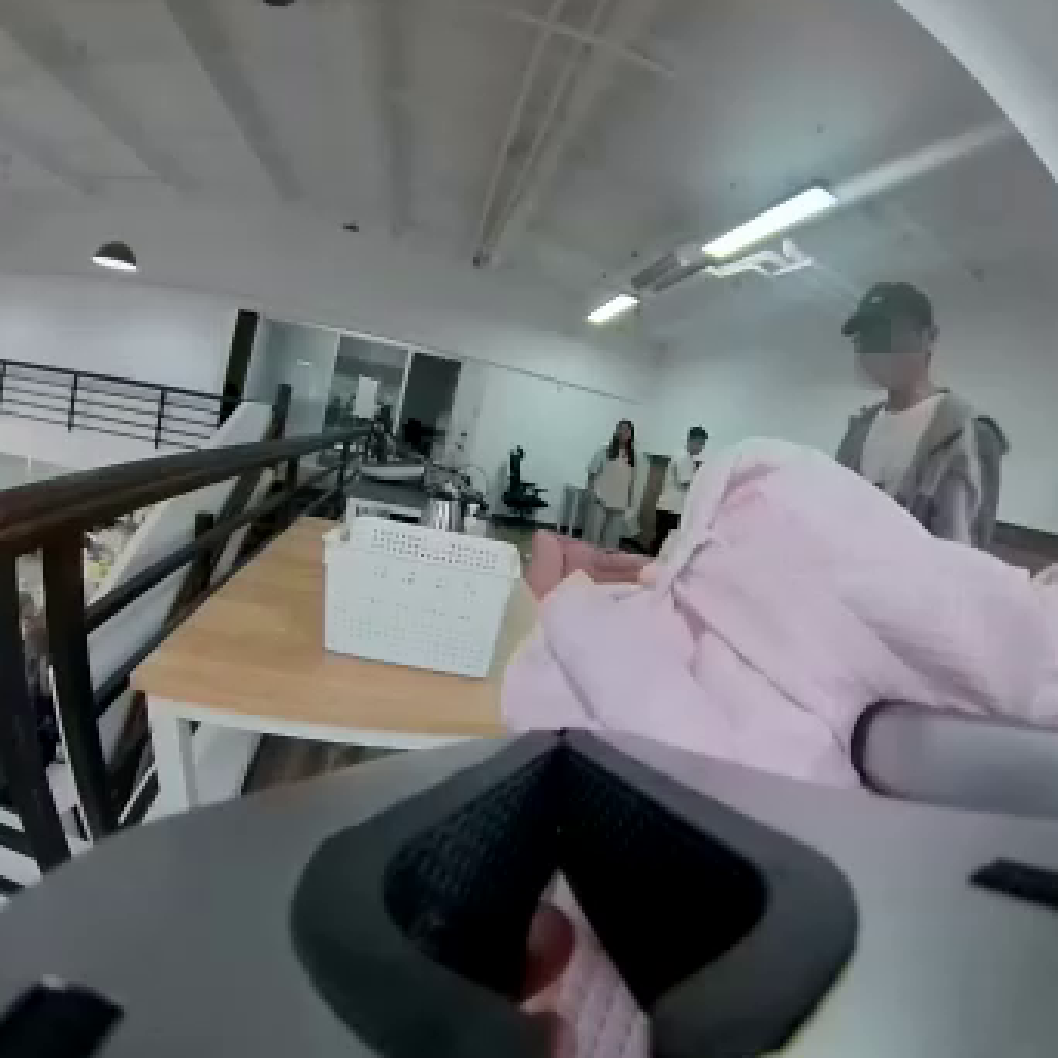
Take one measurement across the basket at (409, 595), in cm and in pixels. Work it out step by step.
Actual span ≈ 31.6 cm
Edges: (327, 579), (503, 614)
Span in pixels = √((503 - 327)² + (614 - 579)²) = 179 px
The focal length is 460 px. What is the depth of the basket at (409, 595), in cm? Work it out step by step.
Depth = focal length × actual span / span in pixels = 460 × 31.6 / 179 = 81.2 cm
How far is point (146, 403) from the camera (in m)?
5.038
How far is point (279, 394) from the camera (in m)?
5.434
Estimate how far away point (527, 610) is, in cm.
127.8
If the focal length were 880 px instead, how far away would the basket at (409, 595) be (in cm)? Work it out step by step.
Depth = focal length × actual span / span in pixels = 880 × 31.6 / 179 = 155.4 cm
